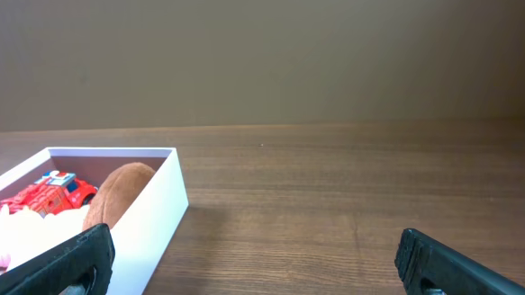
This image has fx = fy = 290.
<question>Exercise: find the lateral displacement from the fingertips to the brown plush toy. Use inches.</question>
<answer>5.8 in to the left</answer>
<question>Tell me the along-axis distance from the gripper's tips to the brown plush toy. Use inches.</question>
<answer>7.2 in</answer>
